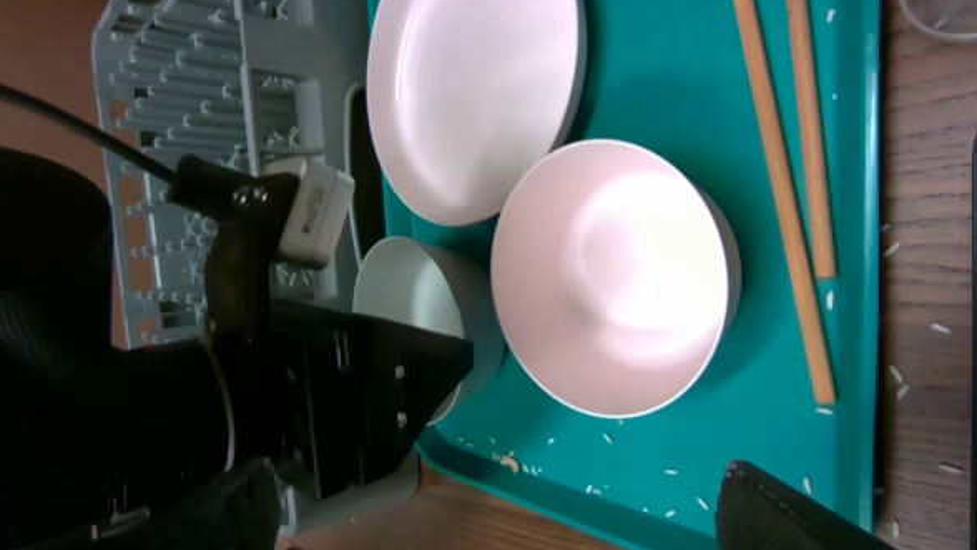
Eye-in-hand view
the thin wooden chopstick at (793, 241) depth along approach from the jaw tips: 13.0 centimeters.
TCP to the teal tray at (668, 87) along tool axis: 19.1 centimeters.
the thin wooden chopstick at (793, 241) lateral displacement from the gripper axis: 11.7 centimeters to the right.
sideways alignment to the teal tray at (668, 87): 7.8 centimeters to the right.
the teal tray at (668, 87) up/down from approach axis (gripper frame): 5.4 centimeters up.
